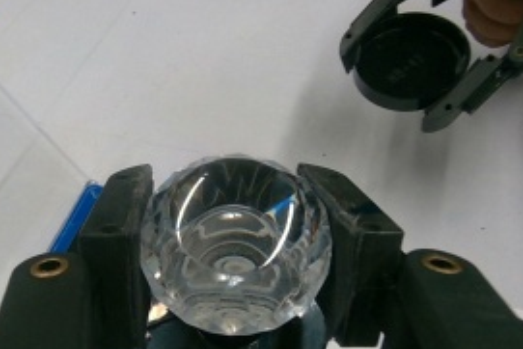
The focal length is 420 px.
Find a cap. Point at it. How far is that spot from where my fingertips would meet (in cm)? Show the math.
Where the fingertips would meet: pixel (221, 209), depth ≈ 10.8 cm
Cap: pixel (408, 60), depth ≈ 21.2 cm
Ahead = object depth - fingertip depth = 21.2 - 10.8 = 10.4 cm
Right of the fingertips ≈ 10.0 cm
Down from the fingertips ≈ -8.1 cm
Distance = sqrt(ahead^2 + right^2 + down^2) = sqrt(10.4^2 + 10.0^2 + (-8.1)^2) = 16.5 cm
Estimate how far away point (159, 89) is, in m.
0.332
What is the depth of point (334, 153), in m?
0.282
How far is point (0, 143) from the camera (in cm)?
22.5
